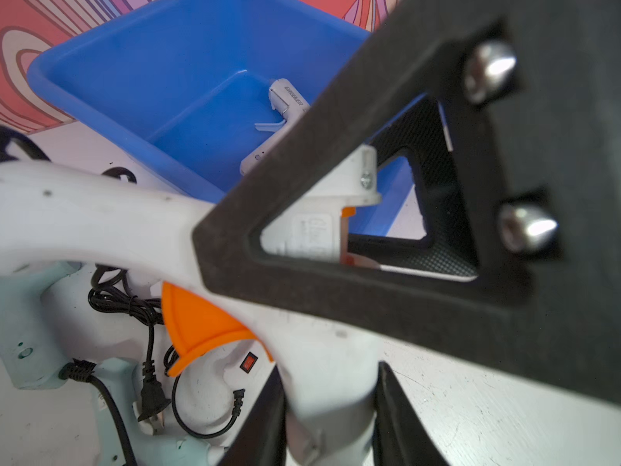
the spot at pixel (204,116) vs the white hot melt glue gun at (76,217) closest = white hot melt glue gun at (76,217)
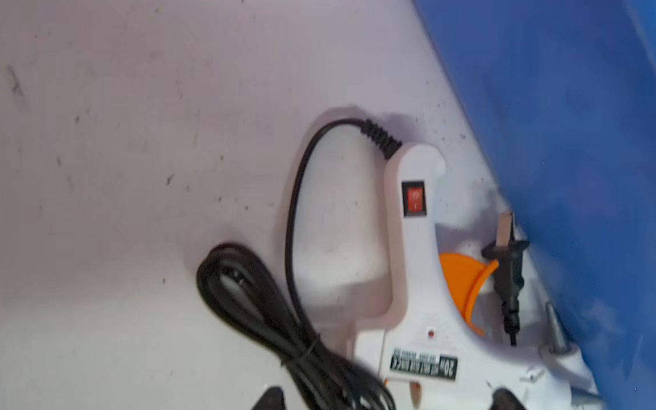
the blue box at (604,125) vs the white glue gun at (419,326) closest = blue box
